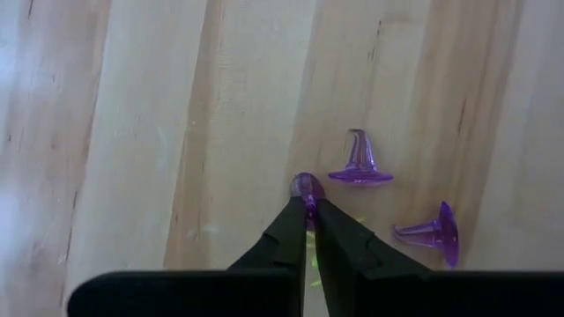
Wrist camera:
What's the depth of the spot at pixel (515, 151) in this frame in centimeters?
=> 11.0 cm
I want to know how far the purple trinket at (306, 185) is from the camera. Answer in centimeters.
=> 11.7 cm
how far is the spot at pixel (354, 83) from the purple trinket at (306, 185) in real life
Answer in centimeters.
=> 4.6 cm
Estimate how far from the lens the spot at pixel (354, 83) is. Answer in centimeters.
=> 11.5 cm
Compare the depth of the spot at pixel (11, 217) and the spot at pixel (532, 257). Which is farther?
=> the spot at pixel (11, 217)
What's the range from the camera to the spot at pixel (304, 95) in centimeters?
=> 11.7 cm
